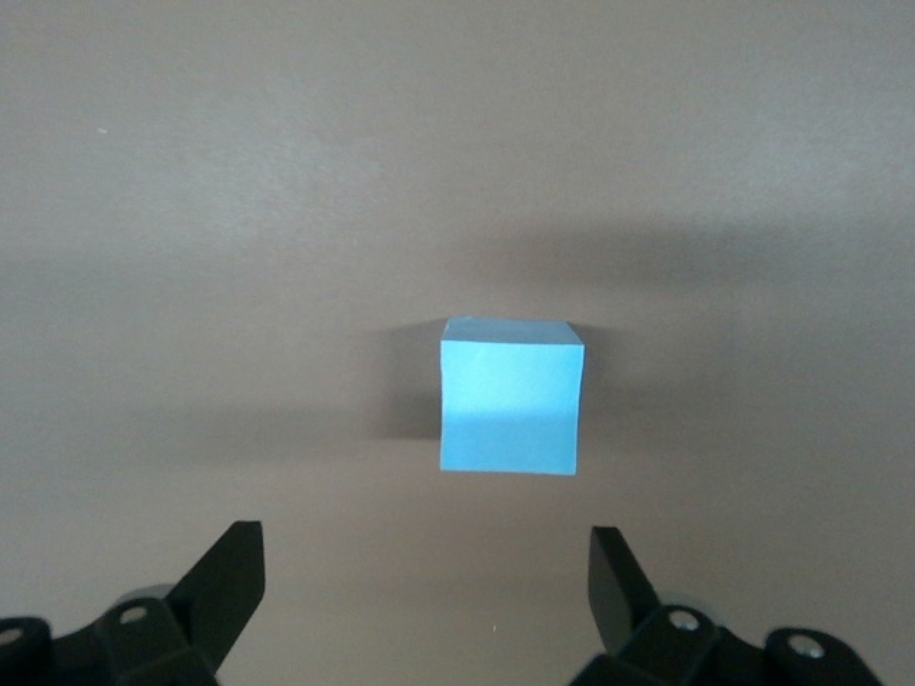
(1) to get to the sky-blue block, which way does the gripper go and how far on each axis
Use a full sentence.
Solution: The fingertips will meet the sky-blue block after a gripper-frame move of 30 millimeters right, 47 millimeters up and 75 millimeters forward.
